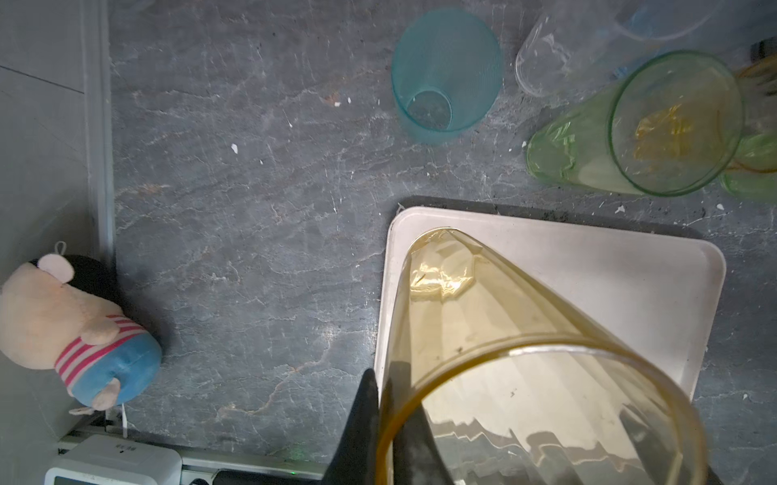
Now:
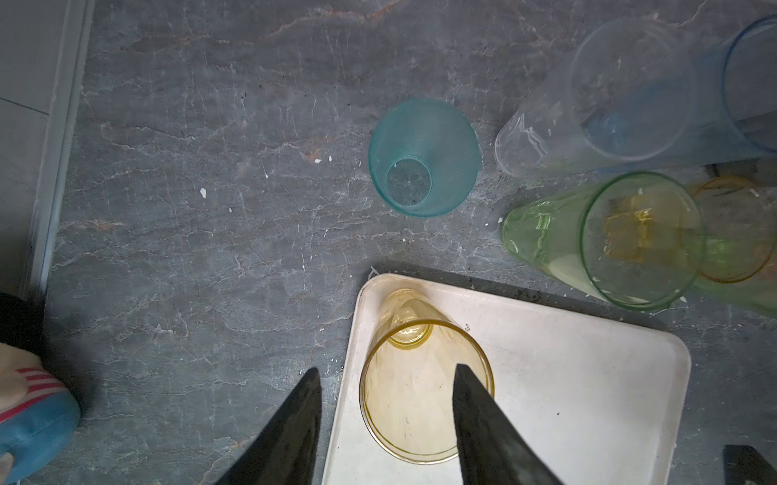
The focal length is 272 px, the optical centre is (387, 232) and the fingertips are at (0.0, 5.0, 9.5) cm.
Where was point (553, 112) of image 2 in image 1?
[579, 5]
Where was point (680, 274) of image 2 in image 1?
[717, 158]
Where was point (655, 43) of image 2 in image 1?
out of view
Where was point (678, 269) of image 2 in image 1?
[714, 155]
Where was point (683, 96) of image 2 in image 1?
out of view
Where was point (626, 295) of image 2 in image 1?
[658, 185]
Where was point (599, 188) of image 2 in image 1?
[628, 77]
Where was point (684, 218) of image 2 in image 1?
[722, 100]
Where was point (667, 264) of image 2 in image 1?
[702, 153]
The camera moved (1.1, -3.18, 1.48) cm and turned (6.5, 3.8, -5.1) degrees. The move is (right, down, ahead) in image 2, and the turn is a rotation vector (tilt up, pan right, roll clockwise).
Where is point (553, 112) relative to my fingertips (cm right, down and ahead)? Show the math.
Match in image 1: (579, 5)
Lens distortion: small, but non-square pixels can throw off triangulation
Depth: about 18.6 cm
Right of the camera: about 11.3 cm
Down from the camera: about -7.7 cm
From the fingertips = (right, down, depth) - fingertips = (11.3, -7.7, 18.6) - (0.0, 5.0, 9.5) = (11.3, -12.7, 9.1) cm
Would closing now pinch that exact spot? no
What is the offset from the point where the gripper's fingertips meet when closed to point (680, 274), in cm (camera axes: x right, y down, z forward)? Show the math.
Match in image 1: (717, 158)
Lens distortion: small, but non-square pixels can throw off triangulation
Depth: about 17.9 cm
Right of the camera: about 19.3 cm
Down from the camera: about 2.6 cm
From the fingertips = (right, down, depth) - fingertips = (19.3, 2.6, 17.9) - (0.0, 5.0, 9.5) = (19.3, -2.4, 8.4) cm
Would closing now pinch that exact spot? no
